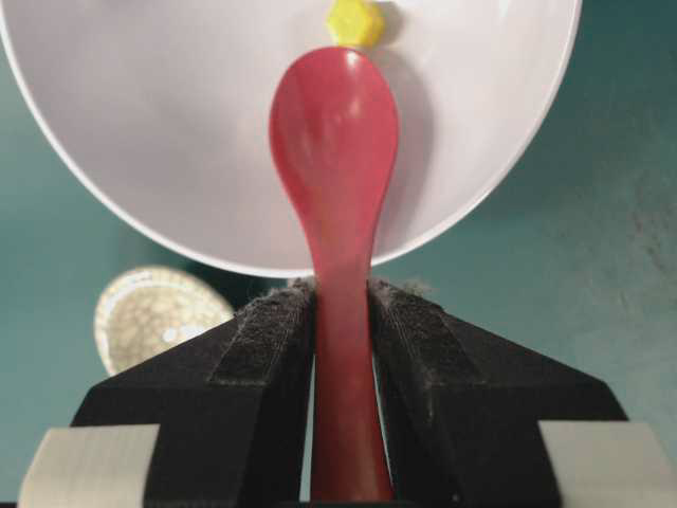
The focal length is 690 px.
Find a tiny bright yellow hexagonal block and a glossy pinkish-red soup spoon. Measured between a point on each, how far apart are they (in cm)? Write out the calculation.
Tiny bright yellow hexagonal block: pixel (355, 20), depth ~ 19.3 cm
Glossy pinkish-red soup spoon: pixel (333, 138), depth ~ 16.8 cm
Offset across the image ~ 3.8 cm
Depth offset = 19.3 - 16.8 = 2.5 cm
Total distance = sqrt(offset across the image**2 + depth offset**2) = sqrt(3.8**2 + 2.5**2) = 4.5 cm
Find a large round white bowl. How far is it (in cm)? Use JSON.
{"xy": [160, 127], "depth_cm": 20.3}
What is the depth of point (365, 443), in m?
0.119
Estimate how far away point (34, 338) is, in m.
0.300
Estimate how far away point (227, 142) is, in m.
0.213
